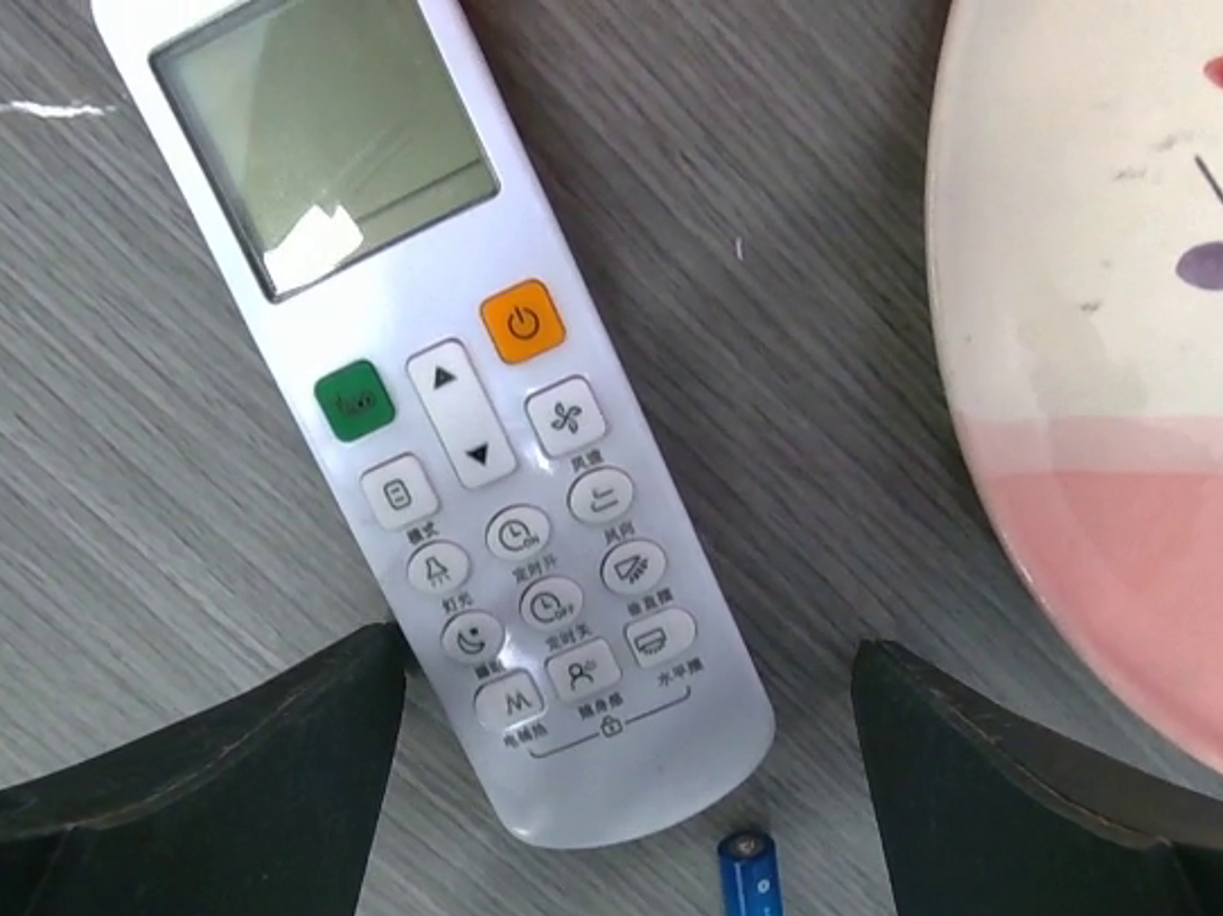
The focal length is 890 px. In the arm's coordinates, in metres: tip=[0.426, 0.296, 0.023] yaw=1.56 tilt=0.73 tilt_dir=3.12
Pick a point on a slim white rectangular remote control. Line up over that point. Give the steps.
Slim white rectangular remote control: at (339, 145)
Spot straight below the gripper: (625, 647)
Gap right in the image ≈ -0.039 m
Gap up in the image ≈ 0.075 m
Image right, in the arm's axes = (cos(yaw), sin(yaw)) = (cos(1.56), sin(1.56)) = (0.011, 1.000)
Image up, in the arm's axes = (-sin(yaw), cos(yaw)) = (-1.000, 0.011)
Move = gap right · image right + gap up · image up = -0.039 · (0.011, 1.000) + 0.075 · (-1.000, 0.011) = (-0.075, -0.038) m
New position = tip + move = (0.426, 0.296) + (-0.075, -0.038) = (0.351, 0.258) m
Distance to move = √((-0.075)² + (-0.038)²) = 0.084 m
Lined up before moving (within 0.02 m)? 0.084 ≥ 0.02, so no
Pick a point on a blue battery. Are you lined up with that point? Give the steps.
Blue battery: at (745, 856)
Spot straight below the gripper: (625, 647)
Gap right in the image ≈ 0.021 m
Gap up in the image ≈ -0.036 m
Image right, in the arm's axes = (cos(yaw), sin(yaw)) = (cos(1.56), sin(1.56)) = (0.011, 1.000)
Image up, in the arm's axes = (-sin(yaw), cos(yaw)) = (-1.000, 0.011)
Move = gap right · image right + gap up · image up = 0.021 · (0.011, 1.000) + (-0.036) · (-1.000, 0.011) = (0.036, 0.021) m
New position = tip + move = (0.426, 0.296) + (0.036, 0.021) = (0.462, 0.317) m
Distance to move = √(0.036² + 0.021²) = 0.042 m
Lined up (within 0.02 m)? 0.042 ≥ 0.02, so no
